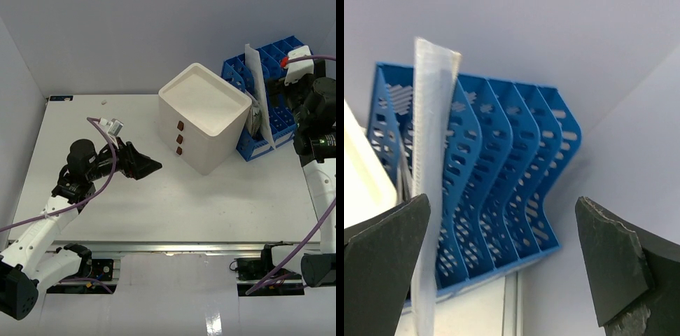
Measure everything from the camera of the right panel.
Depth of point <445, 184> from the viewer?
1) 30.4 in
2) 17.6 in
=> 2) 17.6 in
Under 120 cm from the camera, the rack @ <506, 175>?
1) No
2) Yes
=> 2) Yes
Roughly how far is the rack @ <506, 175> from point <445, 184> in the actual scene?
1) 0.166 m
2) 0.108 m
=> 2) 0.108 m
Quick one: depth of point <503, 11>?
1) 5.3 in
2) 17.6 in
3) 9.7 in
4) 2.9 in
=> 2) 17.6 in
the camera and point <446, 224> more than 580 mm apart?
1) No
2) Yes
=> 1) No
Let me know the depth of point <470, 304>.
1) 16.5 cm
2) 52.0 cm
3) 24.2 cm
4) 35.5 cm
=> 2) 52.0 cm
